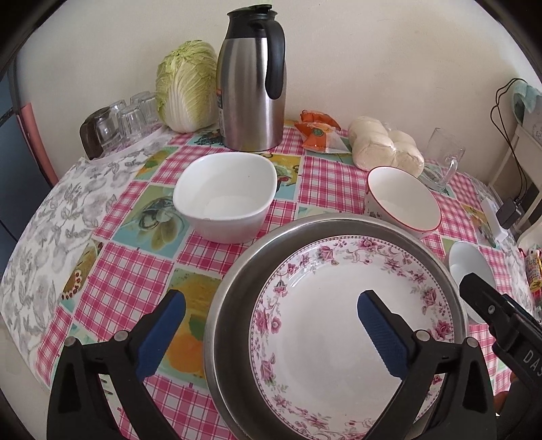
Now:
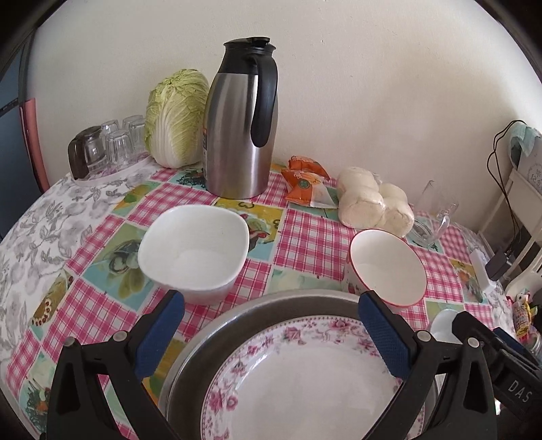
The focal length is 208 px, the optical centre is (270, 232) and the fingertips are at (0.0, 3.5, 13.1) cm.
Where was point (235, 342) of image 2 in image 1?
[274, 263]
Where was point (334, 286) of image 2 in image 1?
[358, 214]
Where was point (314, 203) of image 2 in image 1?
[329, 150]
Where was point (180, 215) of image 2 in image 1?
[209, 161]
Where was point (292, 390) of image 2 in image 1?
[331, 310]
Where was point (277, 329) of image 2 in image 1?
[312, 248]
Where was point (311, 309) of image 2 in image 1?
[340, 230]
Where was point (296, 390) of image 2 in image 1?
[334, 310]
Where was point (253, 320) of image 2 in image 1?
[288, 242]
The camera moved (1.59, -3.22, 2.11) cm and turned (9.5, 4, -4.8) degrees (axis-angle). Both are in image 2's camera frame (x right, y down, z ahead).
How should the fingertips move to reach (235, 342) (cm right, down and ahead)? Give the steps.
Match in image 1: (274, 263)
Lens distortion: too large to triangulate
Estimated depth ≈ 13.9 cm
Right of the camera ≈ -2.6 cm
Down from the camera ≈ 8.2 cm
From the fingertips = (right, down, depth) − fingertips = (-2.6, 8.2, 13.9) − (0.0, 3.5, 13.1) = (-2.6, 4.7, 0.8) cm
Would the fingertips close on that exact spot? no
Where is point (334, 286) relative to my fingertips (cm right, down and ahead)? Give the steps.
Match in image 1: (358, 214)
Lens distortion: too large to triangulate
Estimated depth ≈ 25.2 cm
Right of the camera ≈ 8.3 cm
Down from the camera ≈ 6.9 cm
From the fingertips = (right, down, depth) − fingertips = (8.3, 6.9, 25.2) − (0.0, 3.5, 13.1) = (8.3, 3.4, 12.1) cm
Would the fingertips close on that exact spot? no
